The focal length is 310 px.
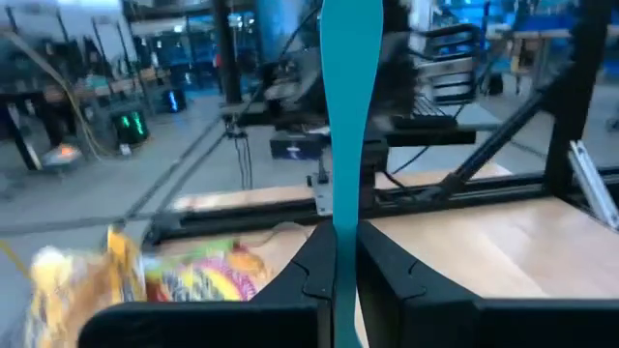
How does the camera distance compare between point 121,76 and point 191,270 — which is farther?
point 121,76

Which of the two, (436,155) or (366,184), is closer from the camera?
(366,184)

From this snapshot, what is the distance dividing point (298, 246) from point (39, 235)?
270.9cm

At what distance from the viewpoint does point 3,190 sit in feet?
9.850

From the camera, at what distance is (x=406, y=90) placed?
237mm

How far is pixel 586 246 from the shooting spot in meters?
0.440

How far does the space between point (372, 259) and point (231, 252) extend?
0.281m

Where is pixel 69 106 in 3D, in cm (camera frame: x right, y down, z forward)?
(-288.8, -83.6, 368.2)

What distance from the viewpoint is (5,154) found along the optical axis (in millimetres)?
3533

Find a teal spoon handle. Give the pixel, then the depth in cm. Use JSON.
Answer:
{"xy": [348, 115], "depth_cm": 9.8}

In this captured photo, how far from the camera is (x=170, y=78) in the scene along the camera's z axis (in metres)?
4.804

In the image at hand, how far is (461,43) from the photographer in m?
0.228

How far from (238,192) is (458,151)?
0.543m

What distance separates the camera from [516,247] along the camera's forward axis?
17.75 inches

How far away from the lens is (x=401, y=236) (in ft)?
1.650

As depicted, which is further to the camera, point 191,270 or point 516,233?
point 516,233

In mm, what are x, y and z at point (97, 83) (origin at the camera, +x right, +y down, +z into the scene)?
(-2858, -1244, 4123)

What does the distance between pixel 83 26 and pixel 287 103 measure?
507.8cm
